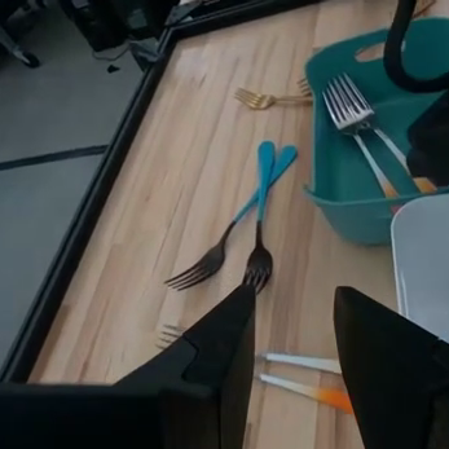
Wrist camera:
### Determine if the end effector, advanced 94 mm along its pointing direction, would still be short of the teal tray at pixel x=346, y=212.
yes

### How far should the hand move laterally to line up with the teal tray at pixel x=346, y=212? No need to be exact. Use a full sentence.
The lateral shift required before the jaws line up with the teal tray at pixel x=346, y=212 is 51 mm right.

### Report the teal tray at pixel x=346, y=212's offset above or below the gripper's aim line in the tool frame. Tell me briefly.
Move 36 mm down.

